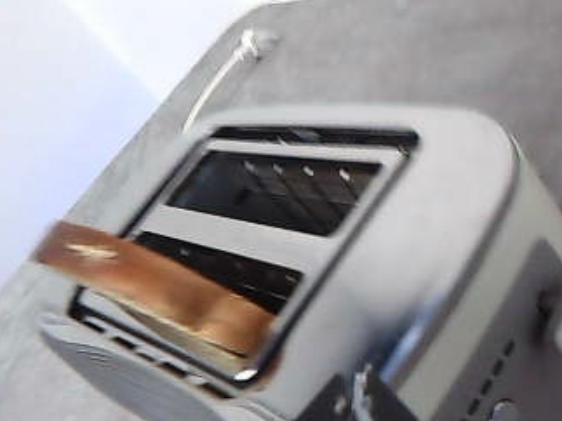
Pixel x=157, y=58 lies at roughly 1.42 meters from the camera.
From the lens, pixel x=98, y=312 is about 0.36 meters away.
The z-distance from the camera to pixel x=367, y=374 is 0.13 meters.
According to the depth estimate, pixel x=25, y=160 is 1.47 meters from the camera.
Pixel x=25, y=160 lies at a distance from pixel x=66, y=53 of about 0.21 meters.
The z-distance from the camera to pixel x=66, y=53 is 1.48 meters.
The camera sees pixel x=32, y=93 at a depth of 1.46 meters.
